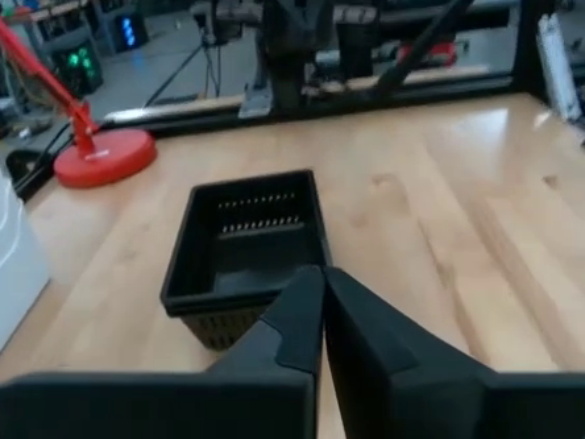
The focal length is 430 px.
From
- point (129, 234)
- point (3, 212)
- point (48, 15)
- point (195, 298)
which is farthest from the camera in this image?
point (48, 15)

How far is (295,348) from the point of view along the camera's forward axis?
0.216 feet

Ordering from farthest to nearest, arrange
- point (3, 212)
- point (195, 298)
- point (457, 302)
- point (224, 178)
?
1. point (224, 178)
2. point (3, 212)
3. point (457, 302)
4. point (195, 298)

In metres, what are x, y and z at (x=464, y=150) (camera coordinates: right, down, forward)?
(0.209, -0.084, 0.524)

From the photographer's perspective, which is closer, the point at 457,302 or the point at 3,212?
the point at 457,302

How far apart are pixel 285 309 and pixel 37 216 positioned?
0.556 m

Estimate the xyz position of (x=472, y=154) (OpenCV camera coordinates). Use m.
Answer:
(0.214, -0.077, 0.512)

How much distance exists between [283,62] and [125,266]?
40.1 centimetres

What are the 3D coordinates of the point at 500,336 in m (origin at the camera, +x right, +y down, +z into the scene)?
(0.142, 0.080, 0.294)

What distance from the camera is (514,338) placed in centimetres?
29.1

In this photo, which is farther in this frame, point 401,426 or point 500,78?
point 500,78

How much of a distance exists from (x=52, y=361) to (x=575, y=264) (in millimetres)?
420

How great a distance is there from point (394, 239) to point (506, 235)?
0.097 m

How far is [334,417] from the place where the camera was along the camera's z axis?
26.3 cm

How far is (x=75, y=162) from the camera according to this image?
597 millimetres

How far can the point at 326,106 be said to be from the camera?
0.674 m

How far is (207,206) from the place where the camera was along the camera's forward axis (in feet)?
1.295

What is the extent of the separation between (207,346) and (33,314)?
184mm

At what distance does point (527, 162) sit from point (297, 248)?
286 mm

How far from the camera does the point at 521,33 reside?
623 millimetres

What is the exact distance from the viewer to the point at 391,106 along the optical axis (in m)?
0.670

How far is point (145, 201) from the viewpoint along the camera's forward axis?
1.733ft

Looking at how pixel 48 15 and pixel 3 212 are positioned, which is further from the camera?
pixel 48 15
